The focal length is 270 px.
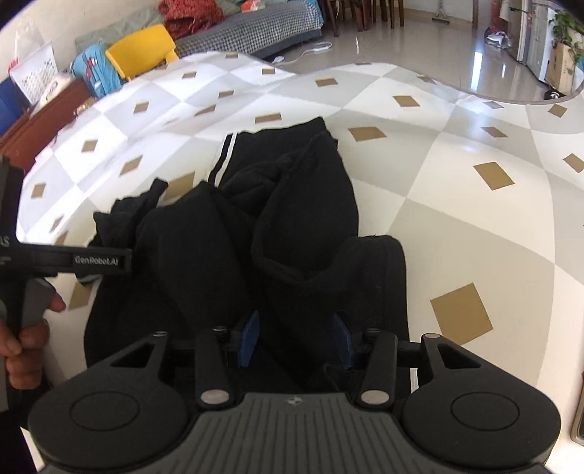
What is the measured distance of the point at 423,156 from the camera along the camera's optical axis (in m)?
0.282

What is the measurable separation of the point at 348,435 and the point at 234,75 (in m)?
0.916

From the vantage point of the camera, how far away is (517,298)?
0.168 m

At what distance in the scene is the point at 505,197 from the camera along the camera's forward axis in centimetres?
22.7

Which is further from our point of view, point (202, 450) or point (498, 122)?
point (498, 122)

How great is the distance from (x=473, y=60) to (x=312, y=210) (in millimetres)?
2396

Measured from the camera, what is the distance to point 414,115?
38.7 cm

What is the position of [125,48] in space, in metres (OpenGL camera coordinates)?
(-0.614, 0.744, -0.628)

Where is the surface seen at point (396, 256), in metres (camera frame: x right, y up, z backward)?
(0.065, -0.002, -0.163)

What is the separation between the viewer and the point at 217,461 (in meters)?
0.037

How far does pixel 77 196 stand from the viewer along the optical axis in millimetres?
462

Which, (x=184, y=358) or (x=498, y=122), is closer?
(x=184, y=358)

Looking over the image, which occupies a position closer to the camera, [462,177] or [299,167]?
[299,167]

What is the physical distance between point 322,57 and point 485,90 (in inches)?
40.20

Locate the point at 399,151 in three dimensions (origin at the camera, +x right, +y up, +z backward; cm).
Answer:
(12.7, 12.2, -29.3)

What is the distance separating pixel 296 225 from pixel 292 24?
1919 mm

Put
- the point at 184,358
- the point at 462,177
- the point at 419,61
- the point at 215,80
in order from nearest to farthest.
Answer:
the point at 184,358 < the point at 462,177 < the point at 215,80 < the point at 419,61

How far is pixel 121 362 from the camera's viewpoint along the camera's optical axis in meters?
0.067

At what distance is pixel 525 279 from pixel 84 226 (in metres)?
0.562

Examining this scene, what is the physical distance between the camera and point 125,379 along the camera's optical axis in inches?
2.17

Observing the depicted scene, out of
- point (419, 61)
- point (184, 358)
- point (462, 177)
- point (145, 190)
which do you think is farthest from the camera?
point (419, 61)

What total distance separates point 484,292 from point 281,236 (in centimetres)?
16.9

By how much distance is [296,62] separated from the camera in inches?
53.03
